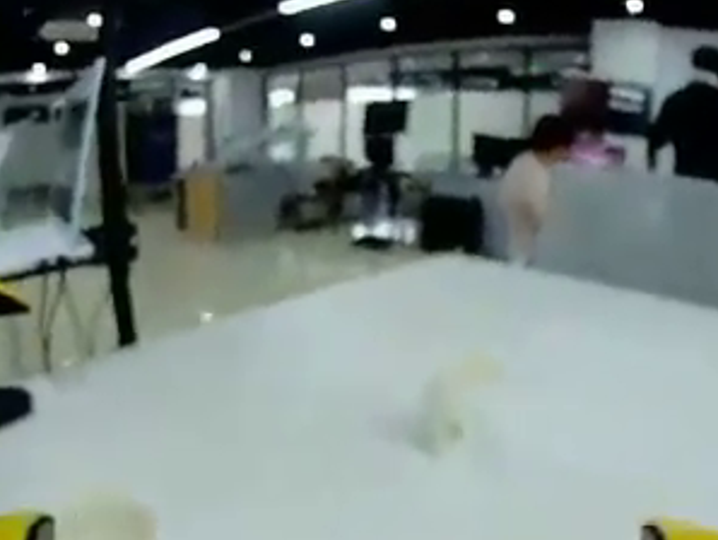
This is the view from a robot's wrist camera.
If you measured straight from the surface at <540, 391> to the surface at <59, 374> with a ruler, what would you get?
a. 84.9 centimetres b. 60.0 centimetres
b
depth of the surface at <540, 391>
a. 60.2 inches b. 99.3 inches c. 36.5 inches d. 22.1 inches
d
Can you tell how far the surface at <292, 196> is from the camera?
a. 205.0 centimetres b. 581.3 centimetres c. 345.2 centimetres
b
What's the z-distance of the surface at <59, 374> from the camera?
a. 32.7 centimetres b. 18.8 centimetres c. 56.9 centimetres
c
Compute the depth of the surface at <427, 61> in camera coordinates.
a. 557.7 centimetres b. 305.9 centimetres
a
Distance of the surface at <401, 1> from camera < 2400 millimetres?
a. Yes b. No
b
